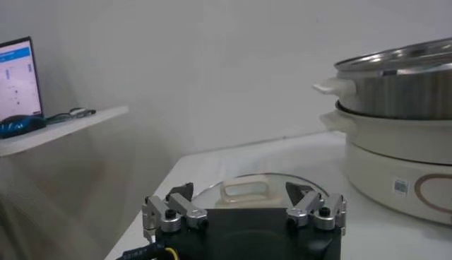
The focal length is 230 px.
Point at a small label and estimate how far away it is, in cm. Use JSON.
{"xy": [399, 184], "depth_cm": 31.3}
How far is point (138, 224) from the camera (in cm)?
45.5
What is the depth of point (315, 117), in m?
0.717
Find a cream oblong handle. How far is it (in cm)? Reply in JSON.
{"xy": [340, 87], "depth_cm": 34.6}
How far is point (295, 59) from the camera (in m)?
0.677
